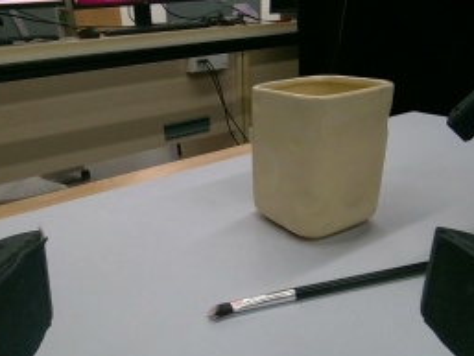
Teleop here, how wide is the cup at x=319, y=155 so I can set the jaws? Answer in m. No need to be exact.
0.10 meters.
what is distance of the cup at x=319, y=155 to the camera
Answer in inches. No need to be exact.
11 inches.
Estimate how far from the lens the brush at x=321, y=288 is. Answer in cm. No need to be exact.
25 centimeters.
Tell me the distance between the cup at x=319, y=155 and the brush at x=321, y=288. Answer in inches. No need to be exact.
4 inches.
